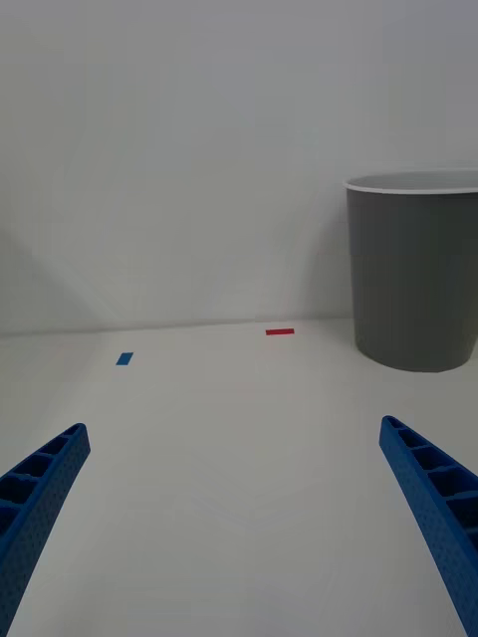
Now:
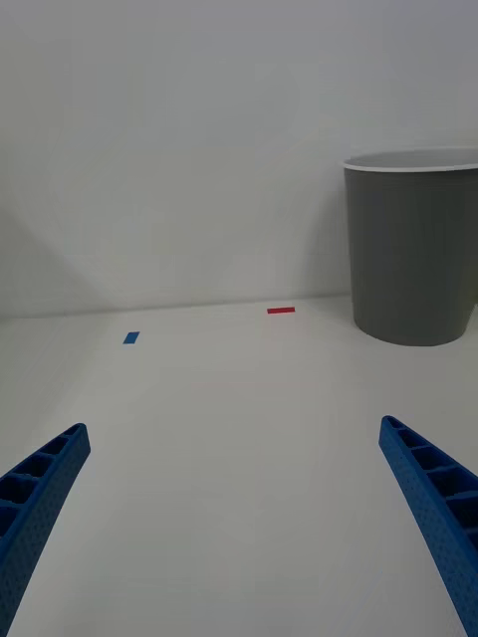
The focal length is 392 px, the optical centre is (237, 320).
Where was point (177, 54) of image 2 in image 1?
[180, 74]
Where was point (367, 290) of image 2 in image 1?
[369, 312]
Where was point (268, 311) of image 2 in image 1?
[267, 332]
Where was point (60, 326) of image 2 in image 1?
[54, 344]
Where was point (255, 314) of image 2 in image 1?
[254, 334]
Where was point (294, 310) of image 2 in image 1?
[293, 331]
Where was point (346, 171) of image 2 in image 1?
[348, 192]
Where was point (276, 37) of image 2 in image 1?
[278, 59]
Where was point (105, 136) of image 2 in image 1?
[105, 154]
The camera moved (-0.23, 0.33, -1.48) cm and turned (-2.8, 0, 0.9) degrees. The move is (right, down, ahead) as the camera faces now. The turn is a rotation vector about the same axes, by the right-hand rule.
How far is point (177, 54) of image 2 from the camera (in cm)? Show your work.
In image 1: (180, 74)
Lens distortion: small
Without the rotation = (180, 74) rotated by (2.8, 0, -0.9) degrees = (174, 47)
Shift in y = 47 - 54 = -7 px, too small to triangulate
Depth: about 52.9 cm
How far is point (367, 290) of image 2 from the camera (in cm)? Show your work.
In image 1: (369, 312)
Lens distortion: small
Without the rotation = (369, 312) rotated by (2.8, 0, -0.9) degrees = (369, 291)
Shift in x = 369 - 367 = 2 px, too small to triangulate
Depth: about 52.6 cm
